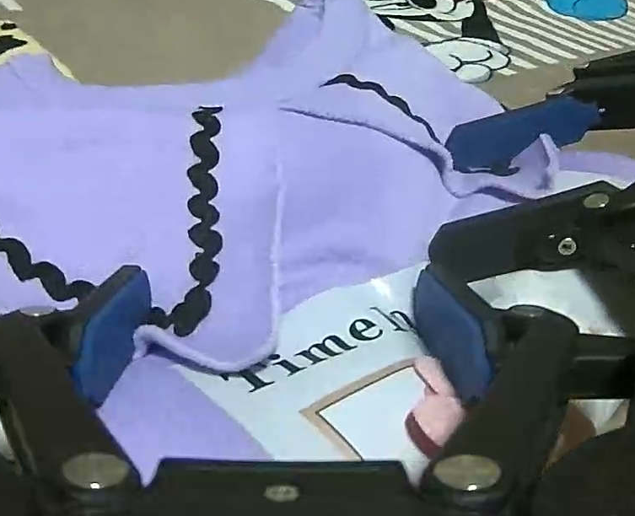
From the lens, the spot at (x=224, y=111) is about 19cm away.
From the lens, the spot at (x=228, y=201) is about 17cm away.
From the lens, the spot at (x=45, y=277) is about 14cm away.
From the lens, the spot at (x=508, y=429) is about 7cm away.
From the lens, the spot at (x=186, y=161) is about 17cm away.
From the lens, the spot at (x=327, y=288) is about 16cm away.
